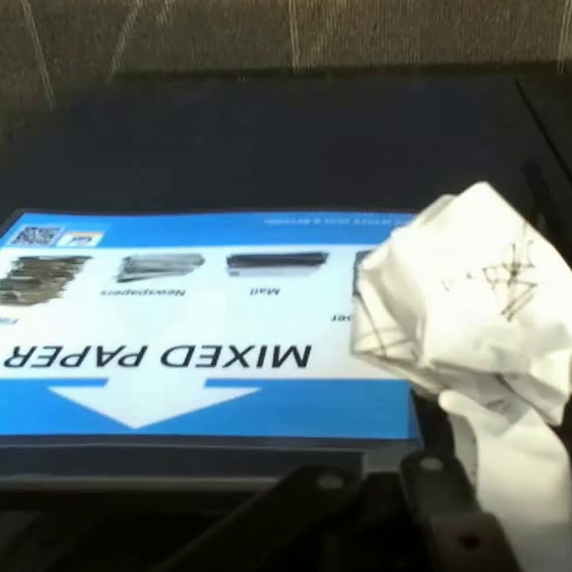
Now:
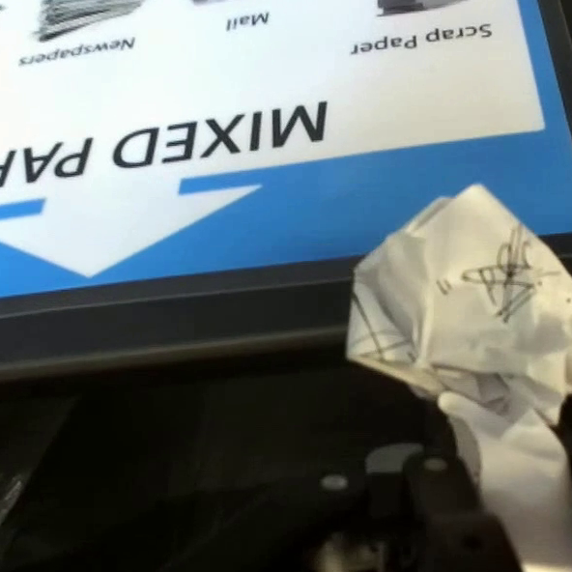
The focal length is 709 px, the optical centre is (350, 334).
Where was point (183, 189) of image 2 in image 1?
[207, 384]
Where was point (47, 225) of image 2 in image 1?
[108, 394]
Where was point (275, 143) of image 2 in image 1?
[274, 365]
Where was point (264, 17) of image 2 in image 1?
[276, 291]
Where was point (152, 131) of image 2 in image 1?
[190, 347]
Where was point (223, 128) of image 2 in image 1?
[240, 351]
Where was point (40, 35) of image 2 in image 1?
[117, 278]
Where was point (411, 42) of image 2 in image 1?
hidden
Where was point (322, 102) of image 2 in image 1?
[308, 346]
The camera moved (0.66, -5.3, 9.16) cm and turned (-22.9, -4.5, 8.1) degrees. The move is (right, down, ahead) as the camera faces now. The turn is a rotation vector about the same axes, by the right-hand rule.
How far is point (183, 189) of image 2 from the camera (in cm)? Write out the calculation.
In image 1: (207, 384)
Lens distortion: small
Without the rotation = (207, 384) rotated by (22.9, 4.5, -8.1) degrees = (247, 111)
Disparity in y = 111 - 189 = -78 px
Pixels from centre = 111 - 334 = -223 px
Depth = (focal length * move down - pixels from centre * move ahead) / disparity = (709 * (-5.3) - (-223) * 9.16) / (-78) = (-3757.7 - (-2042.68)) / (-78) = -1715.02 / (-78) = 22.0 cm
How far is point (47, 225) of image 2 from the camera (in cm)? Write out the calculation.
In image 1: (108, 394)
Lens distortion: small
Without the rotation = (108, 394) rotated by (22.9, 4.5, -8.1) degrees = (152, 137)
Disparity in x = 152 - 47 = 105 px
Pixels from centre = 152 - 350 = -198 px
Depth = (focal length * move right - pixels from centre * move ahead) / disparity = (709 * 0.66 - (-198) * 9.16) / 105 = (467.94 - (-1813.68)) / 105 = 2281.62 / 105 = 21.7 cm
